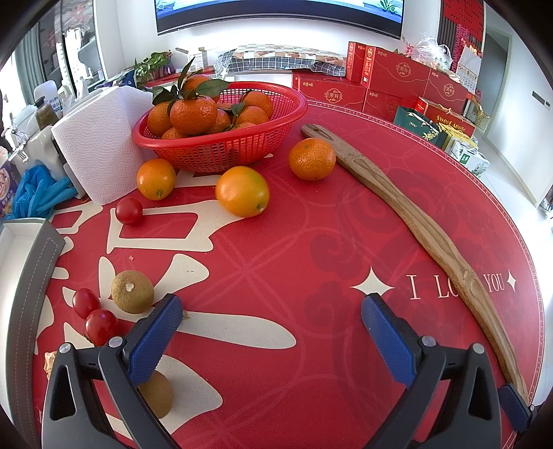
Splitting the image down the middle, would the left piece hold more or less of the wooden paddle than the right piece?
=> less
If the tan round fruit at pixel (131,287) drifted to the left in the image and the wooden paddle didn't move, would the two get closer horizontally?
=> no
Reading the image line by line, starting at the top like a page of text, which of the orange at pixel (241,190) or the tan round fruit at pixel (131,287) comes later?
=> the tan round fruit
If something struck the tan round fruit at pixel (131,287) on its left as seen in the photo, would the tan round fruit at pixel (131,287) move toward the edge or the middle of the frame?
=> the middle
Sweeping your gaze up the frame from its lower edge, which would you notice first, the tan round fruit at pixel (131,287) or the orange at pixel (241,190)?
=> the tan round fruit
